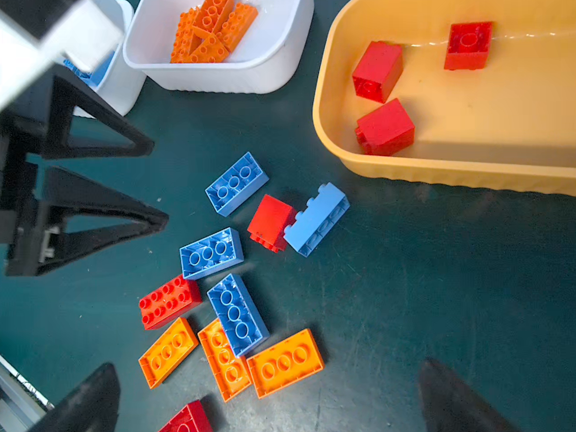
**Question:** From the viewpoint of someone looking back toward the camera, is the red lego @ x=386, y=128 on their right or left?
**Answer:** Left.

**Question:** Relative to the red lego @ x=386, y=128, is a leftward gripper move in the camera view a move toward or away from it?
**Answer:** Away from.

